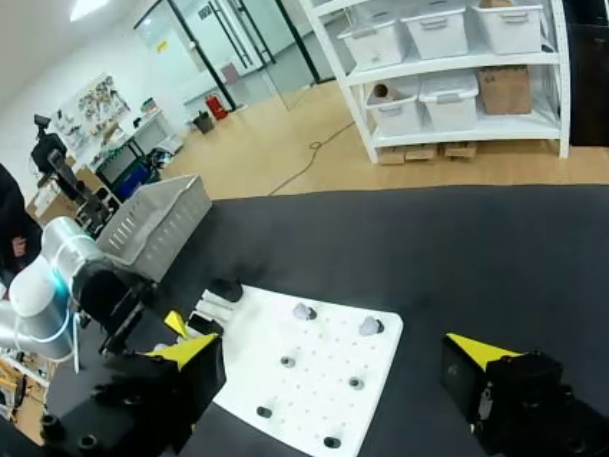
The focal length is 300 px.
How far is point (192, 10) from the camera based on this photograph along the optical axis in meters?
3.24

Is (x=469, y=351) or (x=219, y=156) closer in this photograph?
(x=469, y=351)

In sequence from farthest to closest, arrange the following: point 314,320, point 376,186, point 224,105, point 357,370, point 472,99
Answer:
point 224,105, point 376,186, point 472,99, point 314,320, point 357,370

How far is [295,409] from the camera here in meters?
0.26

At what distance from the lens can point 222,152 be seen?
3230 millimetres

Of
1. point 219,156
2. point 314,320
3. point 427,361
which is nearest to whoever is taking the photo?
point 427,361

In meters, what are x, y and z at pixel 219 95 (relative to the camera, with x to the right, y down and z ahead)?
(-1.354, -2.043, 4.255)

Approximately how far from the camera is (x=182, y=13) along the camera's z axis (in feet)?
10.82

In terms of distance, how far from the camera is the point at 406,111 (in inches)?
57.18

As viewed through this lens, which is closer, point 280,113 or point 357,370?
point 357,370

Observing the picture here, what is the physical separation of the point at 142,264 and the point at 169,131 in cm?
464.5

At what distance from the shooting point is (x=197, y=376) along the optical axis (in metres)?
0.09

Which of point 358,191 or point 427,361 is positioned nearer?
point 427,361

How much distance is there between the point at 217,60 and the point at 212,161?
1.81 meters

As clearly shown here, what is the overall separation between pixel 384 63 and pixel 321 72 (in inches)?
93.81

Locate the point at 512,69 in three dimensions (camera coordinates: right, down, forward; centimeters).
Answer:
(98.8, -80.5, 107.9)

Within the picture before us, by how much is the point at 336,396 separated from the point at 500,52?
1388 mm

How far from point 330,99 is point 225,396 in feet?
10.03

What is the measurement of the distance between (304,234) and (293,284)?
0.09 m

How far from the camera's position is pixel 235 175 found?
2.64 meters

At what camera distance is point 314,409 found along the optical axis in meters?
0.25

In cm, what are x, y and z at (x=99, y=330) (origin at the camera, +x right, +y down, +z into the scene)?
(-47.5, 22.3, 54.6)

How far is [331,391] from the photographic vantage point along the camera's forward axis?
255 millimetres
